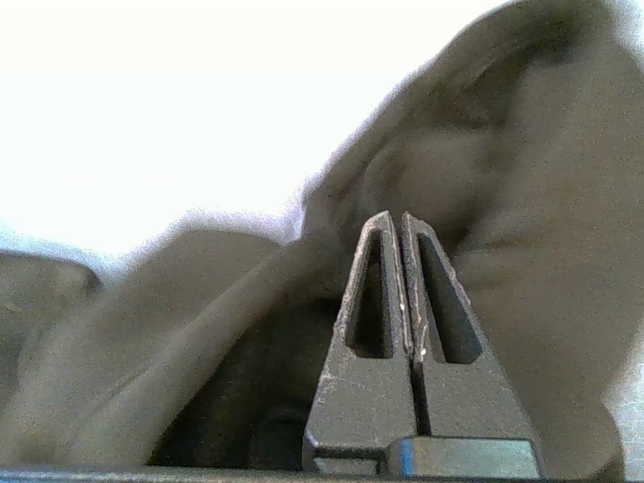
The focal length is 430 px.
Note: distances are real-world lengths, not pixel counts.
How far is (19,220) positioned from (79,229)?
39 millimetres

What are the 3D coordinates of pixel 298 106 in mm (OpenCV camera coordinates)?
(-14, -82, 266)

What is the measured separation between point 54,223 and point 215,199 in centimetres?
9.3

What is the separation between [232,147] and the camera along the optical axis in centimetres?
26.0

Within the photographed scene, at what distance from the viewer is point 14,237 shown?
0.832 feet

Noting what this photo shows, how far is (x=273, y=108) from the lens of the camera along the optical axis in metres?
0.270

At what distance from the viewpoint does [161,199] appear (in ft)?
0.821

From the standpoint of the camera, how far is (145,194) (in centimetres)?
25.3

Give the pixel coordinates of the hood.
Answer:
(565, 168)

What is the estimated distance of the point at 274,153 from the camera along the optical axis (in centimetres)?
25.3

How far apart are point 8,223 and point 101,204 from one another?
5.4 centimetres

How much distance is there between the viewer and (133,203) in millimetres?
252

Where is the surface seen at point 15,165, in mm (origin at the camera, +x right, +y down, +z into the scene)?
(-187, -47, 280)

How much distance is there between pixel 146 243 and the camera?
0.784ft

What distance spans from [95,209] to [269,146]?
0.104 metres
